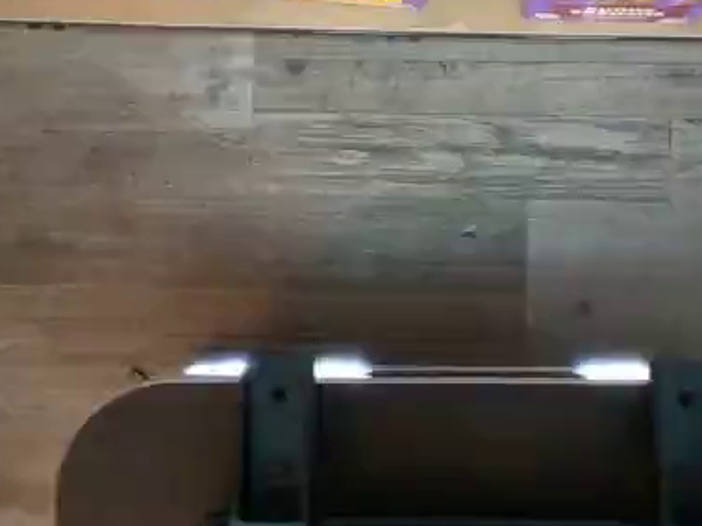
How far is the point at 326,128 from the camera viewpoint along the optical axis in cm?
100.4

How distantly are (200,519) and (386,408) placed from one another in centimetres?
13.1

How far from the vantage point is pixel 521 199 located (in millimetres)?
994

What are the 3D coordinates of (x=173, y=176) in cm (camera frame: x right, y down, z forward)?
(-16.1, -7.8, 101.7)

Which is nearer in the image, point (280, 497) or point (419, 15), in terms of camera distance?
point (280, 497)

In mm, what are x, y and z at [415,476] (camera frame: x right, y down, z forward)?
(39, 128, 677)

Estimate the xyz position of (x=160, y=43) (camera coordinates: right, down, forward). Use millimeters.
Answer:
(-172, -198, 1010)

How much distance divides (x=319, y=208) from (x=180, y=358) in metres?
0.19

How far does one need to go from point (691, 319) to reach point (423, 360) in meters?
0.24

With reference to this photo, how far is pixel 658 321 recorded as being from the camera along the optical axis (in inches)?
39.03

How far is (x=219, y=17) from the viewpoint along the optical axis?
94.1cm

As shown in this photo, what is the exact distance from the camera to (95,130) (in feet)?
3.35

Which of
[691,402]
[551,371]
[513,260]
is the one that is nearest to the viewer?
[691,402]

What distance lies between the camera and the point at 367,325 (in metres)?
1.01

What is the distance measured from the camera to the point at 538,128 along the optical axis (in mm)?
990

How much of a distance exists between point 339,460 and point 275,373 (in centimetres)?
7.0

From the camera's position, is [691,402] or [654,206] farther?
[654,206]

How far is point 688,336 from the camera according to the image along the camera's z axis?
990 mm

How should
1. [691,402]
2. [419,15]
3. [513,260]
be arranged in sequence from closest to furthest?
[691,402] < [419,15] < [513,260]

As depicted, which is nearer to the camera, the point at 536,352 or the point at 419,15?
the point at 419,15

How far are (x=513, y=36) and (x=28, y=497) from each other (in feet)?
1.97

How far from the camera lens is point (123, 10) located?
0.95 meters

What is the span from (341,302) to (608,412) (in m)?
0.38
